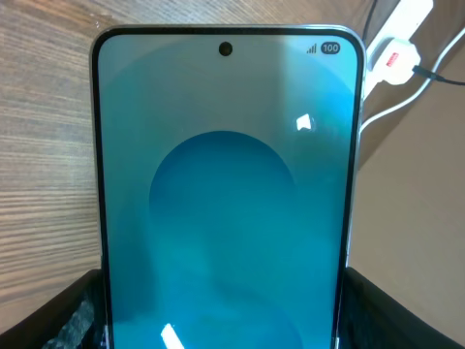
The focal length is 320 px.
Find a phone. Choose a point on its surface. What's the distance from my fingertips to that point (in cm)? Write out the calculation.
Where the fingertips would meet: at (218, 286), depth ≈ 9.5 cm
Phone: at (226, 102), depth ≈ 7.7 cm
Forward = object depth - fingertip depth = 7.7 - 9.5 = -1.8 cm
Right of the fingertips ≈ 0.2 cm
Down from the fingertips ≈ -5.2 cm
Straight-line distance = √(forward² + right² + down²) = √((-1.8)² + 0.2² + (-5.2)²) = 5.5 cm
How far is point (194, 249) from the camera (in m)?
0.09
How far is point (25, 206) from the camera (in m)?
0.24
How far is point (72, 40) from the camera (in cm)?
18.1
